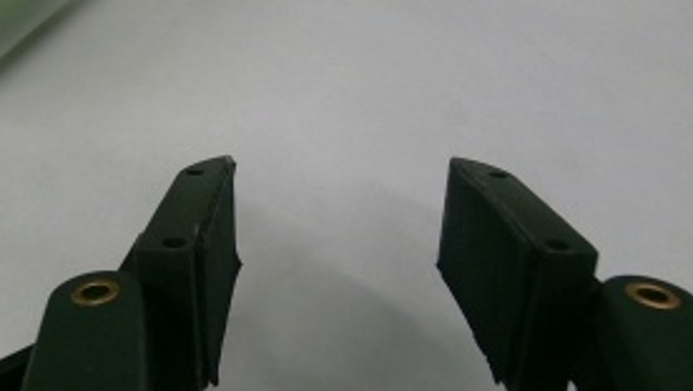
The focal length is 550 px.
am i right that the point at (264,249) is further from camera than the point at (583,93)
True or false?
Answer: false
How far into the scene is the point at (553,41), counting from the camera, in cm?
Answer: 18.5
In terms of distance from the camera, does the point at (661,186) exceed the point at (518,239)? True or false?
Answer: true
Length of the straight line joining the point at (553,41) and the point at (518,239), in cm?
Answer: 13.2
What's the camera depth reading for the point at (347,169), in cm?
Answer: 14.0
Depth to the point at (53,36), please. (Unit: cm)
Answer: 14.9
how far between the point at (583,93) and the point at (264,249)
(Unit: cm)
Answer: 11.1
